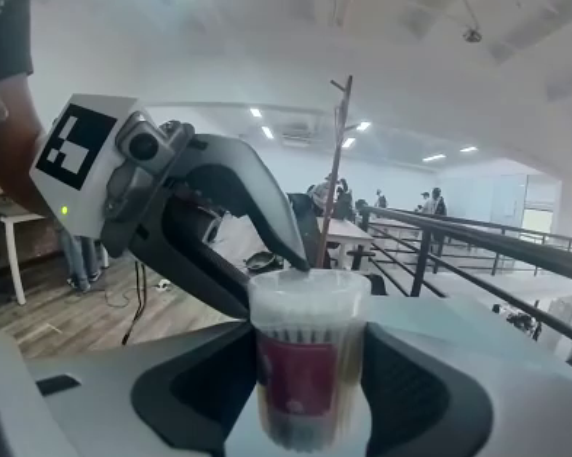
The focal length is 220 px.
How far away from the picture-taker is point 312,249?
154.4 centimetres

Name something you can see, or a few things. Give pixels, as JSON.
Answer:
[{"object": "swab container", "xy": [310, 380]}]

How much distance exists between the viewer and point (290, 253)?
131 mm

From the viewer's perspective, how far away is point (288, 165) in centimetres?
584.9

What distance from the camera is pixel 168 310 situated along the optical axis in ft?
5.884

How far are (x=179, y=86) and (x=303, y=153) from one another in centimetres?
359.2

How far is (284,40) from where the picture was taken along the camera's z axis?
248.3 centimetres

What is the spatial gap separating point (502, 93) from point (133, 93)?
6036 mm

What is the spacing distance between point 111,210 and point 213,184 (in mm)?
70

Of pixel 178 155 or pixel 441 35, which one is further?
pixel 441 35

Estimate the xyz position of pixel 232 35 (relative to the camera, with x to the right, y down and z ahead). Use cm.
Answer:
(-86.0, -273.8, 251.2)

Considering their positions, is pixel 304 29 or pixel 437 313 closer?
pixel 437 313

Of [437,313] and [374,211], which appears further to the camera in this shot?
[374,211]

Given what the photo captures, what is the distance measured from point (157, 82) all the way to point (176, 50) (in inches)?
22.19

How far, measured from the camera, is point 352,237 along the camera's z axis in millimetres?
1901

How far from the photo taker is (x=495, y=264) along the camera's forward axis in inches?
111.20

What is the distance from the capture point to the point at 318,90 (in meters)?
2.665

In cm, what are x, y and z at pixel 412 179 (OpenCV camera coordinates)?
(313.3, -121.0, 482.0)
